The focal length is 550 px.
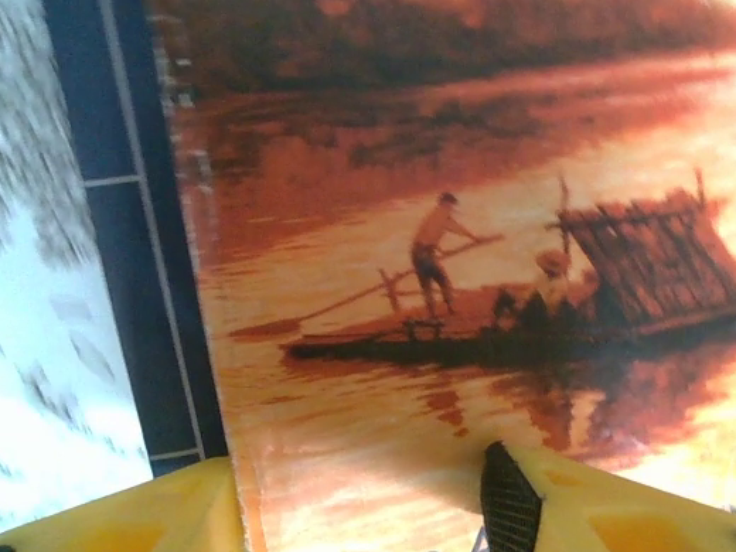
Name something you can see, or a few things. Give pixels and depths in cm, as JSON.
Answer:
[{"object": "dark blue book", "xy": [130, 222], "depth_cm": 9.4}, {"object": "orange book", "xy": [498, 222], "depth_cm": 7.9}]

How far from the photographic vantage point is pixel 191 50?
6.5cm

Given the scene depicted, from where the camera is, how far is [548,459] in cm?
8.5

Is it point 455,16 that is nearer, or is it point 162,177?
point 455,16

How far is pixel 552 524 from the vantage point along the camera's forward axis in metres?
0.067

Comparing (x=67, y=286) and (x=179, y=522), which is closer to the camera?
(x=179, y=522)

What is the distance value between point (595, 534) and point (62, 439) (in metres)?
0.091

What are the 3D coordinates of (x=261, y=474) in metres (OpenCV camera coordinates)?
(-0.016, 0.029, 0.081)

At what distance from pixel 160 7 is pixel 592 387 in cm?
8.2

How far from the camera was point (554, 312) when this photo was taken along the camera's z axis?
8.4 centimetres

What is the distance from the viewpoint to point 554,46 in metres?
0.075

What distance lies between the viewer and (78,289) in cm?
9.5

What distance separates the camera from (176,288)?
0.098m

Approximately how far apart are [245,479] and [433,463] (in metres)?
0.029

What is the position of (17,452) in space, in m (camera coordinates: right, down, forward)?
(-0.065, 0.032, 0.100)

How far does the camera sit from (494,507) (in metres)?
0.087

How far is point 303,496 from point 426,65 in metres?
0.064
